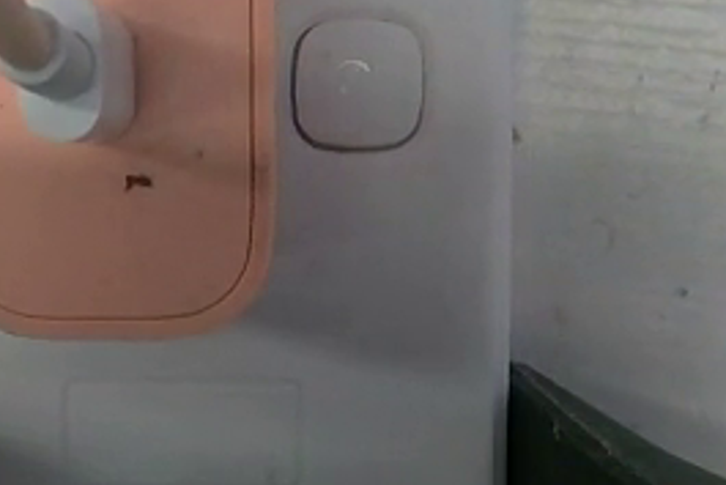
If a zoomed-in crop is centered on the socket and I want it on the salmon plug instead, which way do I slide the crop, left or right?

Left.

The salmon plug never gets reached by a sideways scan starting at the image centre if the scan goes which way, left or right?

Right.

